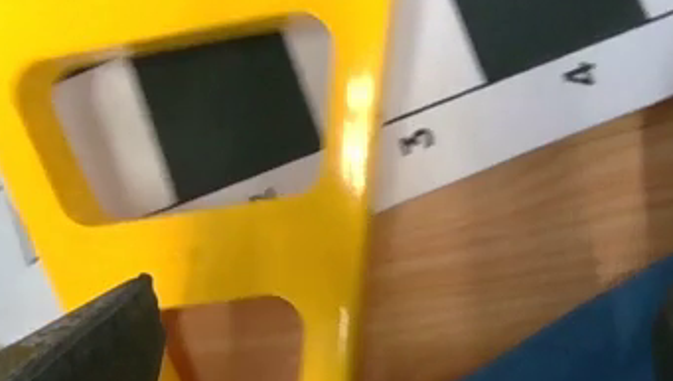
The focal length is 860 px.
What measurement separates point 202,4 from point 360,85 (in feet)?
0.122

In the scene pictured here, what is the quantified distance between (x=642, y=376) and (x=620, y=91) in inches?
2.32

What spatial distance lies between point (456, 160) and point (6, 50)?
0.099m

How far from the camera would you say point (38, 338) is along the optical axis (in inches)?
4.67

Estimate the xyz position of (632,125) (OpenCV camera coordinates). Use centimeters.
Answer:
(6.3, -1.4, 17.7)

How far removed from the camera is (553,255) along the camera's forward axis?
7.02 inches

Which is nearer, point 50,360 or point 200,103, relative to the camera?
point 50,360

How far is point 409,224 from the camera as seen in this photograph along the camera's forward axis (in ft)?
0.610

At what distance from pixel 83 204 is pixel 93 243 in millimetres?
13

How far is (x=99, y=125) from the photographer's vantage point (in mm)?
203

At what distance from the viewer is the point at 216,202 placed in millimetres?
196

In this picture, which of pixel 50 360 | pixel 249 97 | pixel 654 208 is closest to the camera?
pixel 50 360

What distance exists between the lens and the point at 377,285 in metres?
0.187

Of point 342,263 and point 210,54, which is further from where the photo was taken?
point 210,54

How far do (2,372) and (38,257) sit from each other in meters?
0.104

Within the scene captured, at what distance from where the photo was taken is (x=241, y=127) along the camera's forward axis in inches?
7.70

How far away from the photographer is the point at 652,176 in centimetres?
17.5

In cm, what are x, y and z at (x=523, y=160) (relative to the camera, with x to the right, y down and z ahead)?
(4.1, -0.6, 18.1)

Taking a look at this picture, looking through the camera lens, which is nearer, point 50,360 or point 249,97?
point 50,360

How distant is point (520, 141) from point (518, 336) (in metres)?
0.042

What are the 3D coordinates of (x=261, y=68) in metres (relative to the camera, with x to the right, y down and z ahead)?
(-0.016, -0.028, 0.195)

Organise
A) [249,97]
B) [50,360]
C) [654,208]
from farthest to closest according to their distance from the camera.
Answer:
[249,97]
[654,208]
[50,360]

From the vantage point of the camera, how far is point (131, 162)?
201 mm
